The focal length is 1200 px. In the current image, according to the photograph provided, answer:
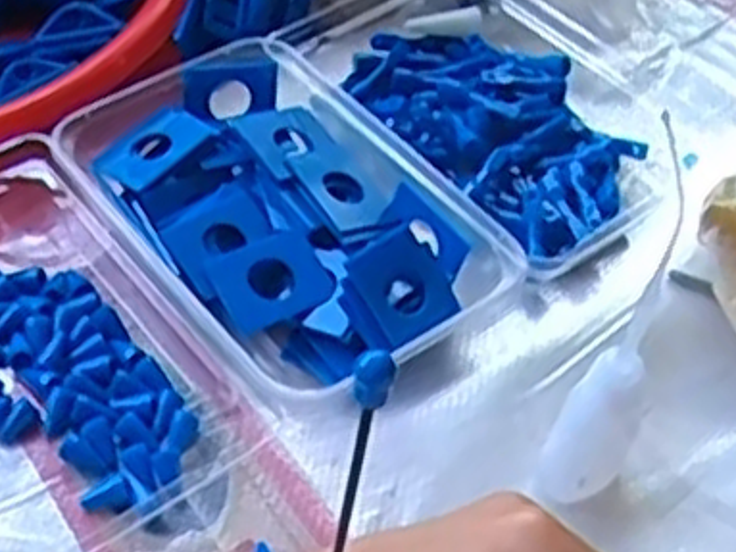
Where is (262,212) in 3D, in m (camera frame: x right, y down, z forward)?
(-0.041, -0.024, 0.459)

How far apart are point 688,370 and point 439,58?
0.191 metres

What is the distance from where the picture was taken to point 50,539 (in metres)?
0.389

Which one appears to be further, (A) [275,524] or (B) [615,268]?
(B) [615,268]

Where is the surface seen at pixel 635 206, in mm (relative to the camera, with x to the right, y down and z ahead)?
(112, -29, 511)

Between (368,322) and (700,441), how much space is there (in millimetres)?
124

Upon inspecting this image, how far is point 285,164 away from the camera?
1.532 ft

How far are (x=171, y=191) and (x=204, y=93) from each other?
0.059m

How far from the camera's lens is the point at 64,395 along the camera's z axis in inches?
16.43

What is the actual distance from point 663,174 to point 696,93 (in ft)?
0.222

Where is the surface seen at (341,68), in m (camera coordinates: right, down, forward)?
(-0.012, -0.096, 0.549)

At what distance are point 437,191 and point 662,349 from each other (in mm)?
102

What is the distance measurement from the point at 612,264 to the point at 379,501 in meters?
0.150

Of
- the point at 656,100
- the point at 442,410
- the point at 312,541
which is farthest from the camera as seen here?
the point at 656,100

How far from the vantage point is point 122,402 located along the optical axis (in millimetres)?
417

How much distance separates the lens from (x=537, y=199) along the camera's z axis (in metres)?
0.487

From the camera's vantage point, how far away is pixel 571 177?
50.0 centimetres

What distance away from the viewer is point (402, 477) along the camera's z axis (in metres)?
0.414

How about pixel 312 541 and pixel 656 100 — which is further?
pixel 656 100

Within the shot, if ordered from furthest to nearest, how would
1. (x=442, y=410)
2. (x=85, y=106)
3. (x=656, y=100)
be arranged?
(x=656, y=100), (x=85, y=106), (x=442, y=410)

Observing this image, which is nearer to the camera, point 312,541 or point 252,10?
point 312,541

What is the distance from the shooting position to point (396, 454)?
0.419 meters

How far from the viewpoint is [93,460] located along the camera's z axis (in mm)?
406
